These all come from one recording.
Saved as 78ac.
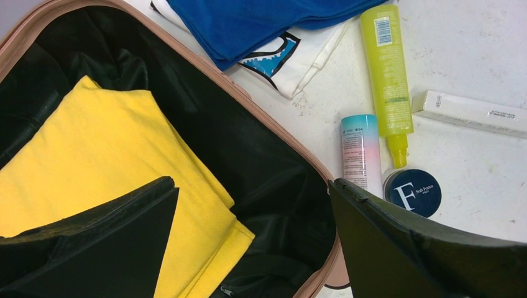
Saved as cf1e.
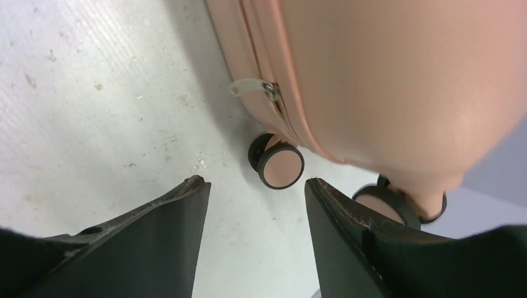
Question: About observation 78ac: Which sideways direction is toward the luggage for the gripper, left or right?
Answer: left

